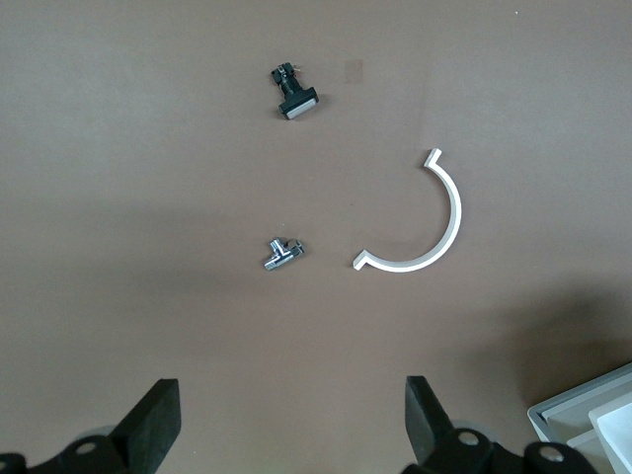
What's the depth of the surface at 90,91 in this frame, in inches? About 20.0 inches.
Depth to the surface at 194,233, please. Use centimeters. Roughly 54.7 centimeters.
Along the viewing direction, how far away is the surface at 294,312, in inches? Estimated at 22.5 inches.
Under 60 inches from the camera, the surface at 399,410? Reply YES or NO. YES
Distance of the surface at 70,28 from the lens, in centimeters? It's roughly 49.1 centimeters from the lens.
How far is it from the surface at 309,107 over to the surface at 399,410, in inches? Straight line: 18.8 inches.
